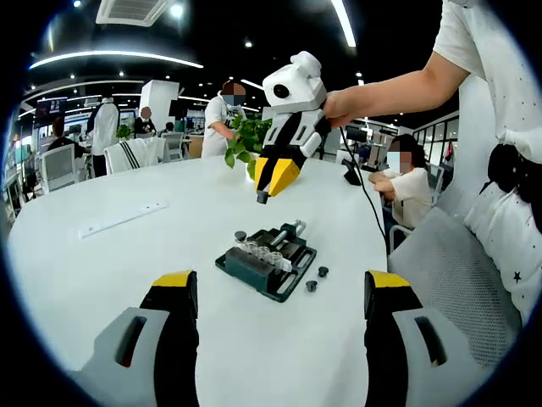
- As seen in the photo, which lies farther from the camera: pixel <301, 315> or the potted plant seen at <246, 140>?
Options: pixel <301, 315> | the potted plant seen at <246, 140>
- the potted plant seen at <246, 140>
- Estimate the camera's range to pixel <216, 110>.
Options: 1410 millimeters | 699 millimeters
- 1410 millimeters
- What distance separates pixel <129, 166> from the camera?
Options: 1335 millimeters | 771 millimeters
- 771 millimeters
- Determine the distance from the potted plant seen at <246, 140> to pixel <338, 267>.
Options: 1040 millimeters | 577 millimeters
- 577 millimeters
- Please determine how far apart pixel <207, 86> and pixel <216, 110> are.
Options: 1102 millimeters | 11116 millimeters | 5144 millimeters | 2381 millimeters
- 5144 millimeters
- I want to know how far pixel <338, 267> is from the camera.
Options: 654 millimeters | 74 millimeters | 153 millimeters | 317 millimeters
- 317 millimeters
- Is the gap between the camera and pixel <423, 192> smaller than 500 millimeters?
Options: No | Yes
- No
